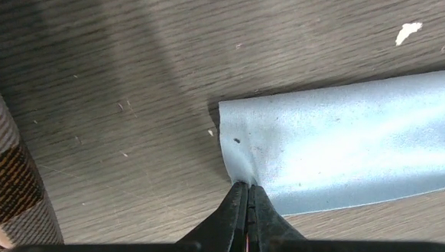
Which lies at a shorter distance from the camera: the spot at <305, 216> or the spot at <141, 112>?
The spot at <141, 112>

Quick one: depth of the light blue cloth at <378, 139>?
Around 142 mm

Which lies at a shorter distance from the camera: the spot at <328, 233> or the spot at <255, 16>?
The spot at <255, 16>

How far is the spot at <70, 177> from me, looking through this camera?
Around 136 mm

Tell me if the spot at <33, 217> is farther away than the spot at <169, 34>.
No

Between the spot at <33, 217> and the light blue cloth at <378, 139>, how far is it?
Around 131 mm

